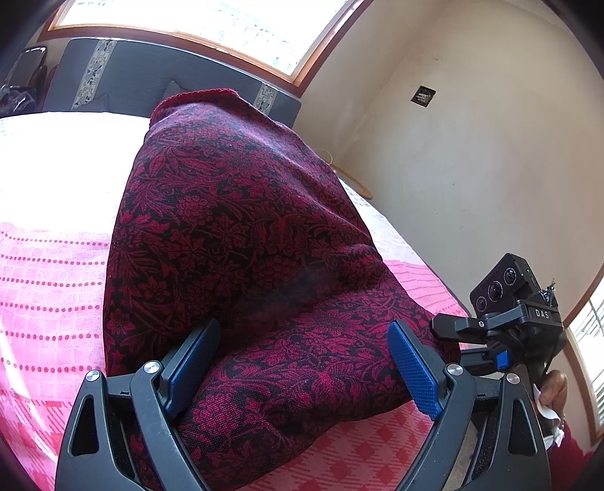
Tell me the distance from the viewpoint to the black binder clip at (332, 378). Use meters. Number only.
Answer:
No black binder clip in view
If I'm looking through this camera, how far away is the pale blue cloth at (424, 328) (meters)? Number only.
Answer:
No pale blue cloth in view
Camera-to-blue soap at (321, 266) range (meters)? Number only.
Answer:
No blue soap in view
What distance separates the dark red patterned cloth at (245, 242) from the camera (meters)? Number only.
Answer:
0.100
